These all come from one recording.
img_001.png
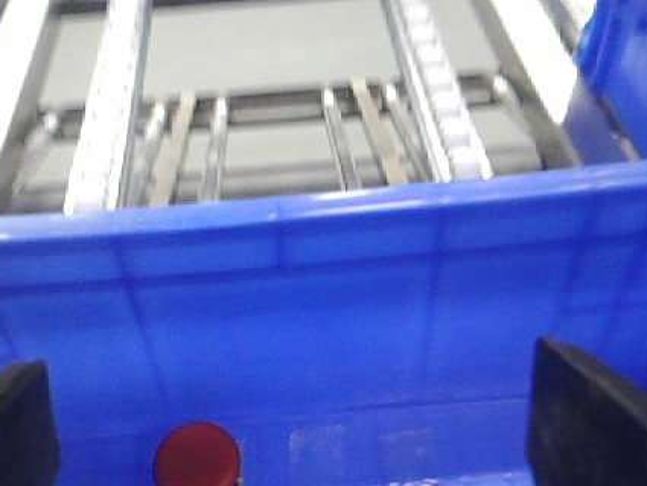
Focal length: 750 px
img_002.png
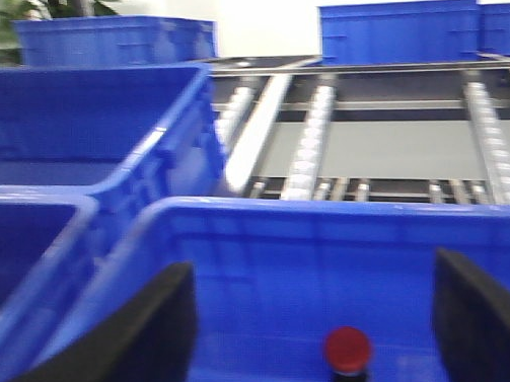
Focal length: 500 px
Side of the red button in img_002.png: right.
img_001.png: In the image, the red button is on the left.
